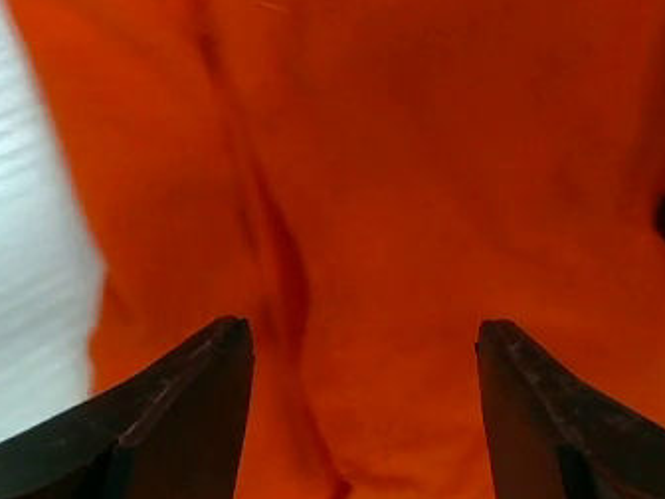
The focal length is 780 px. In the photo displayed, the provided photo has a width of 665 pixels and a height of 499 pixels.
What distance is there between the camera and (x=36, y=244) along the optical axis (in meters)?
0.20

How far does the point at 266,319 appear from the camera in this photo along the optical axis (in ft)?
0.69

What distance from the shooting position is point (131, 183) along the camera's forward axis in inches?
7.52

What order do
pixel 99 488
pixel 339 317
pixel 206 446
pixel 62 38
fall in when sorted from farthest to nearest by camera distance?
1. pixel 339 317
2. pixel 62 38
3. pixel 206 446
4. pixel 99 488

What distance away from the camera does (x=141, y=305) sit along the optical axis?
0.653 feet

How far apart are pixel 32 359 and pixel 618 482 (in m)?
0.17

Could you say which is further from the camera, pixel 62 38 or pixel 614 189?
pixel 614 189

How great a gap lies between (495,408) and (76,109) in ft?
0.40

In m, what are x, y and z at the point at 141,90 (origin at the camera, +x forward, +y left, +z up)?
(0.187, 0.045, 0.038)

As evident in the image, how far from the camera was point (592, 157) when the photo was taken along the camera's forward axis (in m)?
0.21

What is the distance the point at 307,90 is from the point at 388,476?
0.354ft

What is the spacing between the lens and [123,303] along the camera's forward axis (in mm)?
200

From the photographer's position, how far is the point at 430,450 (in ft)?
0.72

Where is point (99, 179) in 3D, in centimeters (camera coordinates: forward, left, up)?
(19.0, 5.5, 1.7)

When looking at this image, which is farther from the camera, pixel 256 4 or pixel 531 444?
pixel 256 4

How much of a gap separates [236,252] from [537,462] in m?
0.13

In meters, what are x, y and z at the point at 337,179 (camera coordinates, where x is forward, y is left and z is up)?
(0.201, -0.002, 0.018)

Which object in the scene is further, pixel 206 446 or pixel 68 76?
pixel 68 76

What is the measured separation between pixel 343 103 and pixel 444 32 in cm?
3.2

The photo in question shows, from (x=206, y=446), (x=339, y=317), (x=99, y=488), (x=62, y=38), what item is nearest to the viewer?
(x=99, y=488)

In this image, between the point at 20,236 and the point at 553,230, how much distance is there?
0.14m

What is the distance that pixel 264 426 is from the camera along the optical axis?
0.714 feet

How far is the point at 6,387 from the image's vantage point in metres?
0.20
